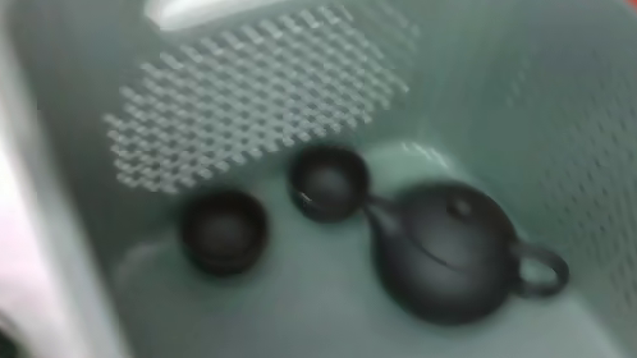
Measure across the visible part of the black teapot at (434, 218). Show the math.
Physical size ≈ 6.7 cm
Edge pixels: (381, 280), (464, 184)
Size in the image = √((464 − 381)² + (280 − 184)²) = 127 px
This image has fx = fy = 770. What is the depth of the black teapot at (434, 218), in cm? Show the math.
Distance from the camera = focal length × physical size / size in the image = 770 × 6.7 / 127 = 40.6 cm
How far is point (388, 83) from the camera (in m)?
0.431
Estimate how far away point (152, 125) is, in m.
0.362
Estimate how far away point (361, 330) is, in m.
0.405
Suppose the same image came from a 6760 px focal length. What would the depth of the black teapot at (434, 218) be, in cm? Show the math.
Distance from the camera = focal length × physical size / size in the image = 6760 × 6.7 / 127 = 356.6 cm
